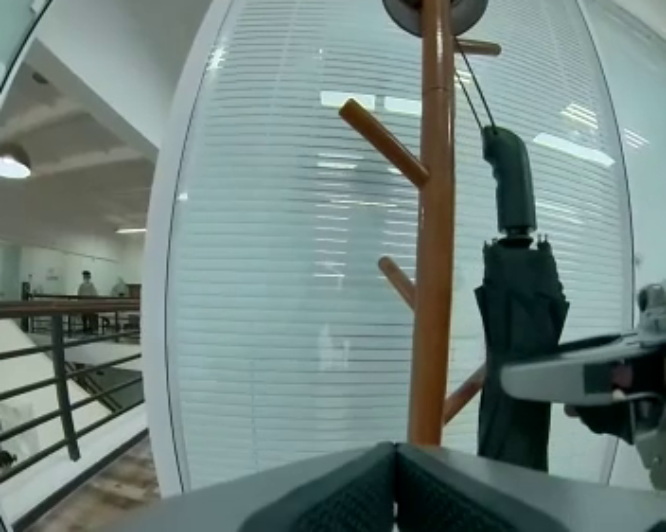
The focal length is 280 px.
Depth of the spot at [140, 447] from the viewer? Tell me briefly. Roughly 57.7 inches from the viewpoint.
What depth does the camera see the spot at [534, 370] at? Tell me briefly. Around 6.1 inches.
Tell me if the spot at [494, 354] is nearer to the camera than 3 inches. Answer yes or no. No
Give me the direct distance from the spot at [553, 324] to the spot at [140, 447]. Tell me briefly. Looks like 85.9 inches.
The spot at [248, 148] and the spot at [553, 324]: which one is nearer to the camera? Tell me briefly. That would be the spot at [553, 324].
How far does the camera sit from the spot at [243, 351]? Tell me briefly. Roughly 20.2 inches.
